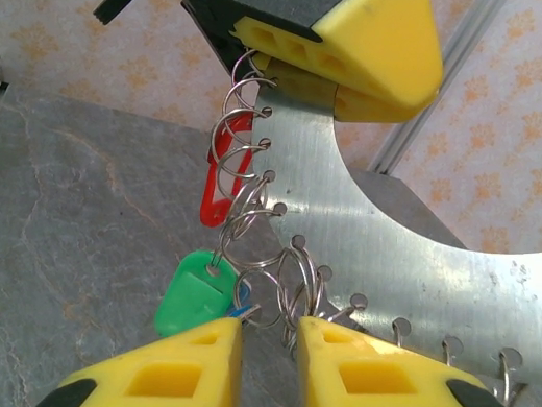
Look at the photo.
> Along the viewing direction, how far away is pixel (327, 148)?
Roughly 4.7 inches.
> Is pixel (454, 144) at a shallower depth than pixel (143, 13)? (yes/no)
No
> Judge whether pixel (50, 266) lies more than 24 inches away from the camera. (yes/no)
No
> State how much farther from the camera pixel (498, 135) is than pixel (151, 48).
My estimate is 3.7 inches.
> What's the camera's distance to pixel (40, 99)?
19.9 inches, roughly.
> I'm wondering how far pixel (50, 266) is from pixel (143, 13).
16.2 inches or so.
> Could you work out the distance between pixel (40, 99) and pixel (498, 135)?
The distance is about 28.1 inches.
